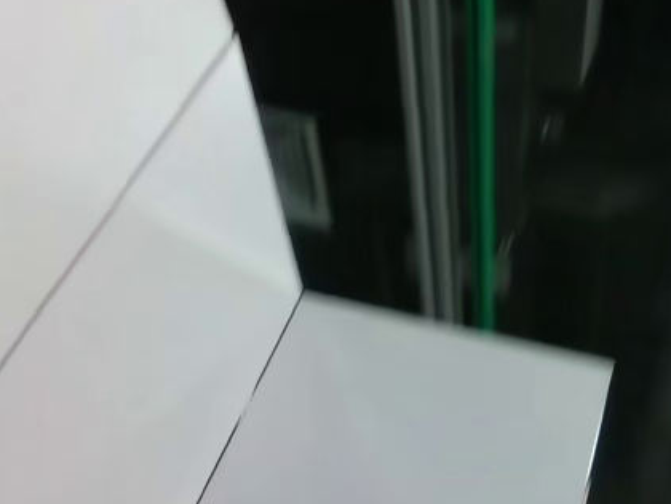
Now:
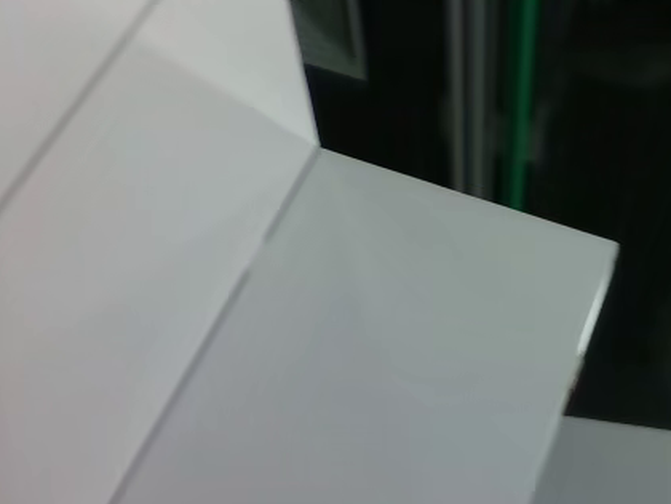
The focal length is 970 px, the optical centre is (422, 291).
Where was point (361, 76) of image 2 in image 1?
[326, 222]
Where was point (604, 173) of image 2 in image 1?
[572, 297]
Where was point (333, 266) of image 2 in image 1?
[327, 414]
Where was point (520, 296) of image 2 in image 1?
[521, 429]
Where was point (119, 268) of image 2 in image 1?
[112, 437]
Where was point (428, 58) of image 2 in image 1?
[391, 200]
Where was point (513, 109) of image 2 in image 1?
[478, 242]
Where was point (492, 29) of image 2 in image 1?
[452, 168]
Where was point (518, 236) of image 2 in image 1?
[512, 367]
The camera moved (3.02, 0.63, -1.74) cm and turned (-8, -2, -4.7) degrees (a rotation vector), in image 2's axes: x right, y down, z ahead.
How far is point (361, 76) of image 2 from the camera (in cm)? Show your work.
Match in image 1: (326, 222)
Lens distortion: small
With the camera's turn undone = (326, 222) rotated by (8, 2, 4.7) degrees = (370, 78)
Shift in x = 370 - 361 = 9 px, too small to triangulate
Depth ≈ 319.7 cm
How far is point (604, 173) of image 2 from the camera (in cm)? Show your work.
Match in image 1: (572, 297)
Lens distortion: small
With the camera's turn undone = (572, 297) rotated by (8, 2, 4.7) degrees = (613, 174)
Shift in x = 613 - 604 = 9 px, too small to triangulate
Depth ≈ 349.8 cm
